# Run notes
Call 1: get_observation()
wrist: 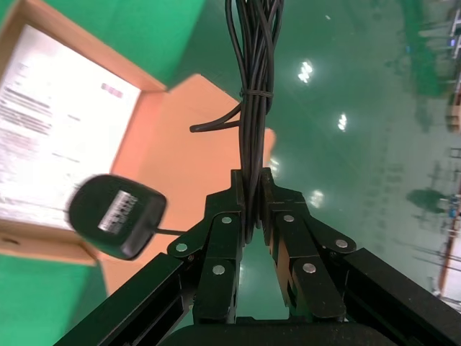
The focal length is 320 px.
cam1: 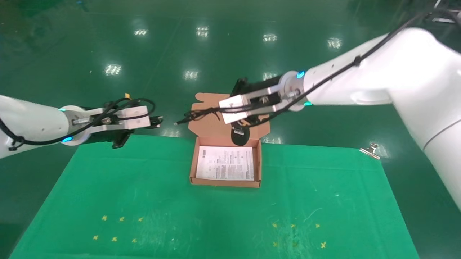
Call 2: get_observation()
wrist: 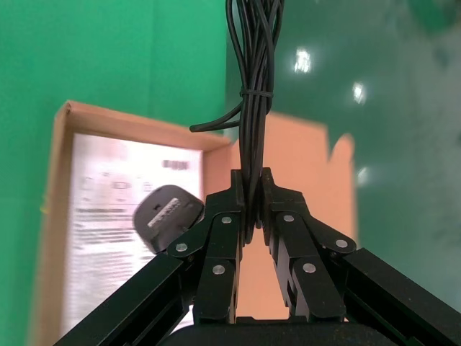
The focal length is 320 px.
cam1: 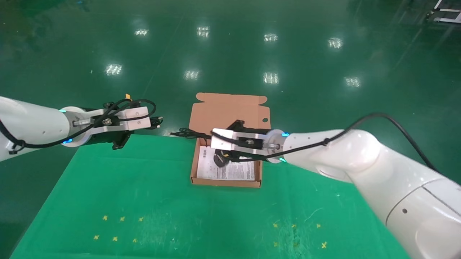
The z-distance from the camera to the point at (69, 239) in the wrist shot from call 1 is 402 mm.
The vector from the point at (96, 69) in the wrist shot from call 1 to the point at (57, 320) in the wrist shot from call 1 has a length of 329 mm.
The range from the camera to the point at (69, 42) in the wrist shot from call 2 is 317 mm.
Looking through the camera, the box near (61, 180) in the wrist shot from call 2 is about 290 mm away.
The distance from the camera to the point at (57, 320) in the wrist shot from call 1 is 407 mm.
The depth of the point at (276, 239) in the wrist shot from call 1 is 111 mm.
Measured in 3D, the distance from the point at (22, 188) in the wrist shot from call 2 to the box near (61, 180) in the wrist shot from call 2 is 32 mm.
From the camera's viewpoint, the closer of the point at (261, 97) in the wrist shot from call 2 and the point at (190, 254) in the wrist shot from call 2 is the point at (190, 254) in the wrist shot from call 2.
